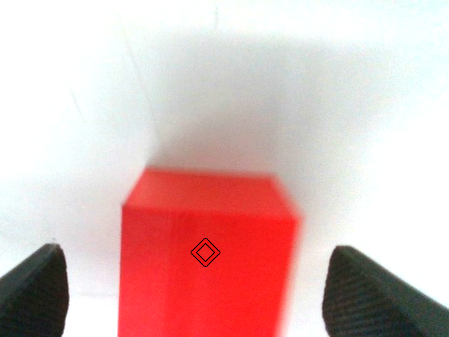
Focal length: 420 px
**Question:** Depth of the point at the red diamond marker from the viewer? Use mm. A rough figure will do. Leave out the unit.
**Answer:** 133

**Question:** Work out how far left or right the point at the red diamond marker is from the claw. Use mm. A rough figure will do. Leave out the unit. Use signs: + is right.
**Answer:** 4

